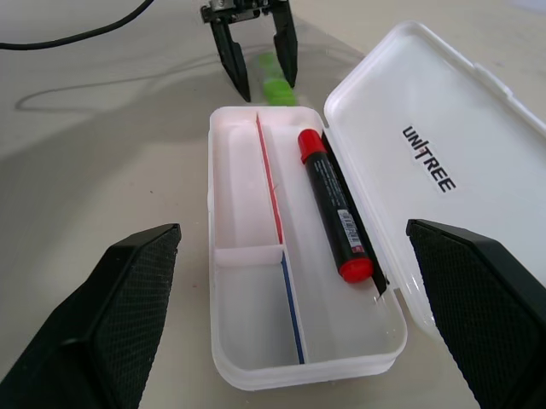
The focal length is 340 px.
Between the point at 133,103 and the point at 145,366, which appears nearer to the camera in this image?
the point at 145,366

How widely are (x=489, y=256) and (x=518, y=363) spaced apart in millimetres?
20

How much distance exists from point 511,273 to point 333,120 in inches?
8.57

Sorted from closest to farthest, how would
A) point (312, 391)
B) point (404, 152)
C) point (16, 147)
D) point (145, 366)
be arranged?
point (145, 366) → point (312, 391) → point (404, 152) → point (16, 147)

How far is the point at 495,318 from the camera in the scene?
6.4cm

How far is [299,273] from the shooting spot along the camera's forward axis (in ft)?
0.62

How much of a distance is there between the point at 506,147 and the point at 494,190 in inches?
0.88

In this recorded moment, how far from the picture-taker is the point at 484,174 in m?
0.17

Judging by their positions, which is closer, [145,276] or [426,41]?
[145,276]

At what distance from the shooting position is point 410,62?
22.8 centimetres

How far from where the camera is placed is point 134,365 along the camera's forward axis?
0.07 metres

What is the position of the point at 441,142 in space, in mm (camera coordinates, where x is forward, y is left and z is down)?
(191, -98, -35)

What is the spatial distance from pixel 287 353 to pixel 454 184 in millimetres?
122

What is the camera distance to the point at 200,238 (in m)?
0.20

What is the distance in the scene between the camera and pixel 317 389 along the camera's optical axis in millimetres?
146

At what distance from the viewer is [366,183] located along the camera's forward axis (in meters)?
0.22

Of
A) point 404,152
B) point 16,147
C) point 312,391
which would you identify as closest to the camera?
point 312,391

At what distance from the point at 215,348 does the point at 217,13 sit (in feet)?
0.89

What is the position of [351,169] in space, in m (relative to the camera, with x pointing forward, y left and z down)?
(0.233, -0.057, -0.025)

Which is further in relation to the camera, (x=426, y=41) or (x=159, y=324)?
(x=426, y=41)

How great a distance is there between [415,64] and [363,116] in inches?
1.83

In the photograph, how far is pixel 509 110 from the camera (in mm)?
168

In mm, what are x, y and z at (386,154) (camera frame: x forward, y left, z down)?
(219, -76, -33)
